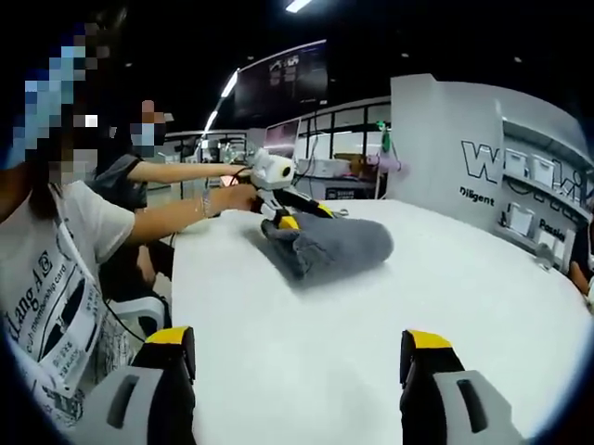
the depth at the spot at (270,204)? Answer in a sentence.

The depth of the spot at (270,204) is 0.337 m.

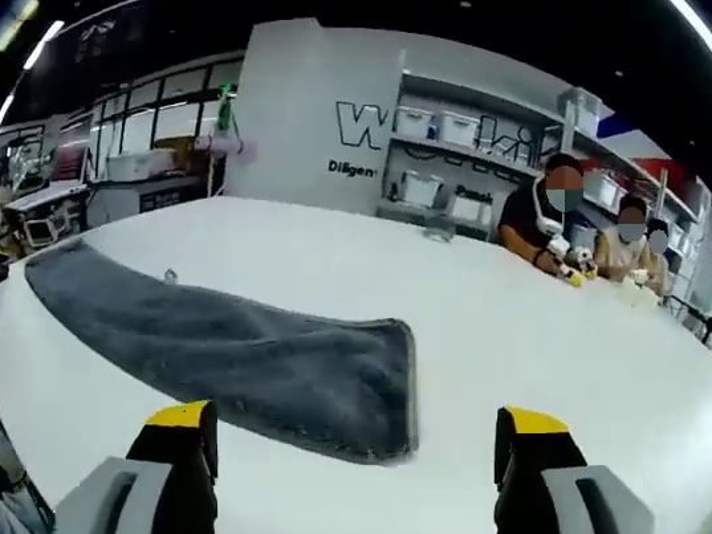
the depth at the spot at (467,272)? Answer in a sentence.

The depth of the spot at (467,272) is 0.639 m.

